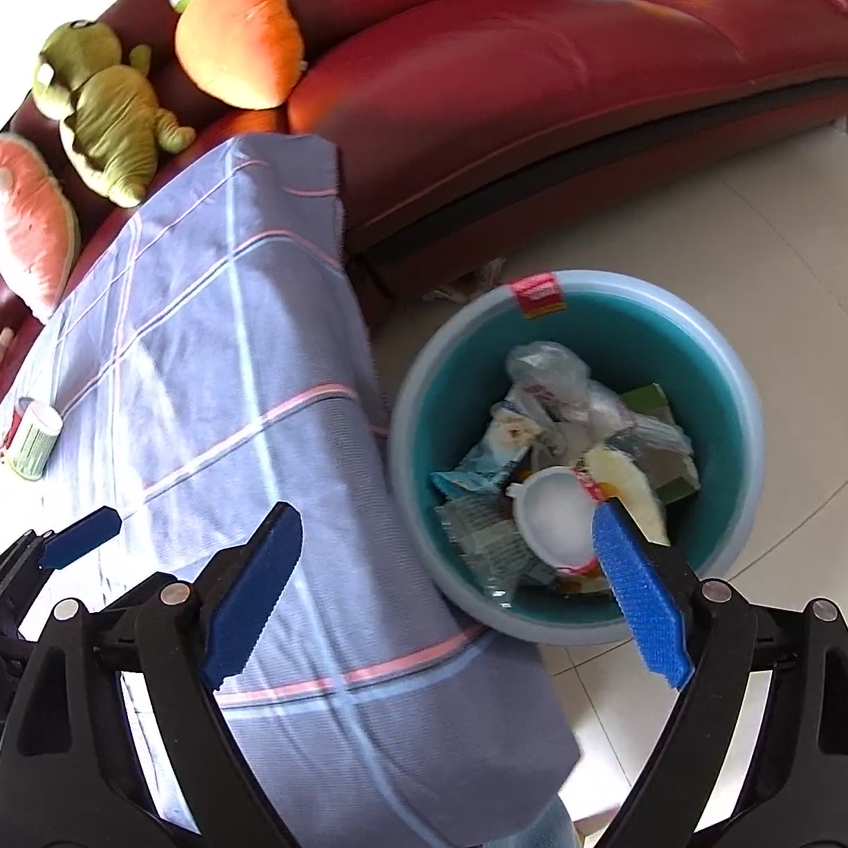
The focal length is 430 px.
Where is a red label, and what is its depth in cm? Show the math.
Position in the image: (537, 293)
Opposite edges: (517, 301), (560, 288)
Span in pixels = √((560 − 517)² + (301 − 288)²) = 45 px
True span ≈ 3.1 cm
Distance = focal length × true span / span in pixels = 430 × 3.1 / 45 = 29.6 cm
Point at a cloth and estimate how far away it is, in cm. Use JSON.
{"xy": [206, 369], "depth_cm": 26.3}
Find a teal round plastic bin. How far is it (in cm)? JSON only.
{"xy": [636, 334], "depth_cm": 28.5}
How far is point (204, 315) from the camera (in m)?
0.286
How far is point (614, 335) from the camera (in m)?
0.297
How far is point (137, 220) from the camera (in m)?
0.421
